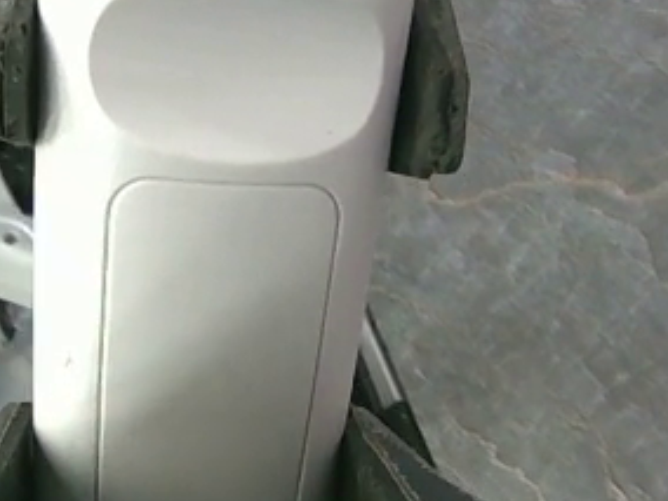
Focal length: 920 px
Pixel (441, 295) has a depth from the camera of 48.2 centimetres.
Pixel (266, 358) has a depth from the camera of 11.7 centimetres.
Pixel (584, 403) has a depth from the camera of 39.9 centimetres.
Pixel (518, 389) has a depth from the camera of 42.2 centimetres.
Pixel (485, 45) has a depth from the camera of 56.6 centimetres.
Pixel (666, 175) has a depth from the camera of 43.8 centimetres.
